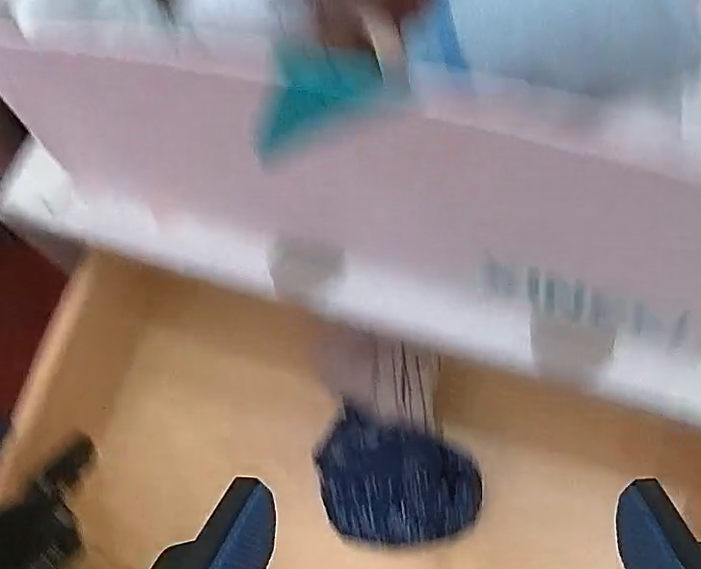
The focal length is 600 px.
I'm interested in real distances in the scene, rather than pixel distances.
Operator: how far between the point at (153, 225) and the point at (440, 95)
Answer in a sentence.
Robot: The actual distance between the point at (153, 225) and the point at (440, 95) is close to 16.9 cm.
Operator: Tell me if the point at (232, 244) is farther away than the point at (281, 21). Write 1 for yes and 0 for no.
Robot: 1
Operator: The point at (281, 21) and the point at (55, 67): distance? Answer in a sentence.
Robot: The 3D distance between the point at (281, 21) and the point at (55, 67) comes to 8.2 cm.
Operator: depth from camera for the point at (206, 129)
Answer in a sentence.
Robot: From the viewpoint of this photo, the point at (206, 129) is 18.8 cm away.
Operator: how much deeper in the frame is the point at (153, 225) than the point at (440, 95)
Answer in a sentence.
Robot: Relative to the camera, the point at (153, 225) is deeper than the point at (440, 95) by 12.6 cm.
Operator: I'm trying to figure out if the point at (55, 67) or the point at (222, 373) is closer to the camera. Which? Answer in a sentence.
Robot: Between the point at (55, 67) and the point at (222, 373), the one more in the foreground is the point at (55, 67).
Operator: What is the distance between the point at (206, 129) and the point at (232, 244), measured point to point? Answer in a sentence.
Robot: The point at (206, 129) and the point at (232, 244) sit about 6.9 cm from each other.
